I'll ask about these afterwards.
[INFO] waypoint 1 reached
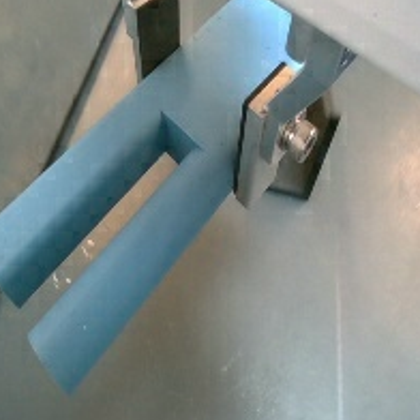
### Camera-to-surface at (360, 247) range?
about 27.5 centimetres

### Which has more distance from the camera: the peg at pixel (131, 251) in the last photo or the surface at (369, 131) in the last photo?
the surface at (369, 131) in the last photo

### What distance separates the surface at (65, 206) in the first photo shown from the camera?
about 12.0 centimetres

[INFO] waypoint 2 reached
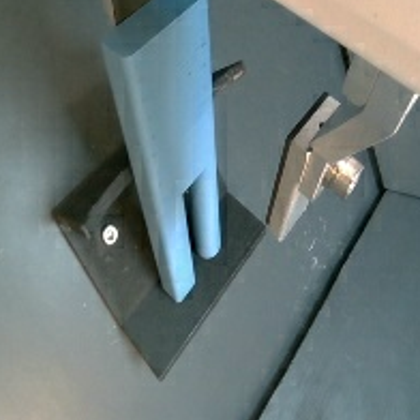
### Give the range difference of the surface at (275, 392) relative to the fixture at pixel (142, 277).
about 8.2 centimetres

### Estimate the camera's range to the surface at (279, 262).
about 33.6 centimetres

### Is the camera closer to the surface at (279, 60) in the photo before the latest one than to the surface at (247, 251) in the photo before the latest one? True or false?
true

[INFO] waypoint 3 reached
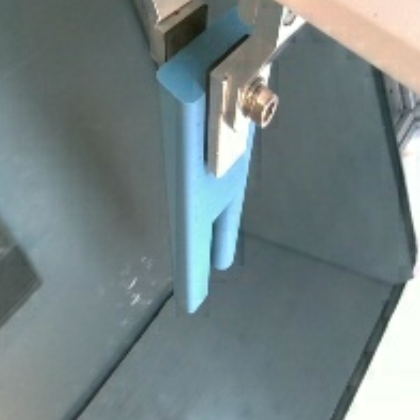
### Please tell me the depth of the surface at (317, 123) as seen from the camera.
about 38.2 centimetres

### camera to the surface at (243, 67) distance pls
about 11.9 centimetres

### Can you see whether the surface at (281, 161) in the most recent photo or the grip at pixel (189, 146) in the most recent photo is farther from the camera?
the surface at (281, 161) in the most recent photo

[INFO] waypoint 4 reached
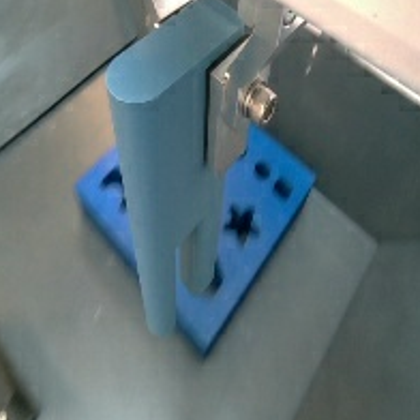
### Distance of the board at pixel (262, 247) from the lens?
about 40.8 centimetres

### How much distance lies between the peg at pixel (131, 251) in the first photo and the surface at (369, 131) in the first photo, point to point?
about 28.8 centimetres

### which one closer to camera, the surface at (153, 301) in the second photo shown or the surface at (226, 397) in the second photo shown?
the surface at (153, 301) in the second photo shown

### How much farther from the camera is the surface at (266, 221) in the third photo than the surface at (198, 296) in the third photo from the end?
19.5 centimetres

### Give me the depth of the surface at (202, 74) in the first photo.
about 14.7 centimetres

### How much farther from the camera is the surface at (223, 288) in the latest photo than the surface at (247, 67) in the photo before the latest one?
26.5 centimetres

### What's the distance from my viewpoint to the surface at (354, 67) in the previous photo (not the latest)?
about 35.7 centimetres

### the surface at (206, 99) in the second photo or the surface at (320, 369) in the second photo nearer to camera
the surface at (206, 99) in the second photo

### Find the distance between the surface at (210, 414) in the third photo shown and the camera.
about 36.5 centimetres

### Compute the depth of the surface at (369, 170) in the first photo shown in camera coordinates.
about 30.9 centimetres

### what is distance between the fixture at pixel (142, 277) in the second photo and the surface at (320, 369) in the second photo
about 20.0 centimetres

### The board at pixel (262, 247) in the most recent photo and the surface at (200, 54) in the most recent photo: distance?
about 31.1 centimetres

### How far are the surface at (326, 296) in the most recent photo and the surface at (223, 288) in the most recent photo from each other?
about 14.9 centimetres

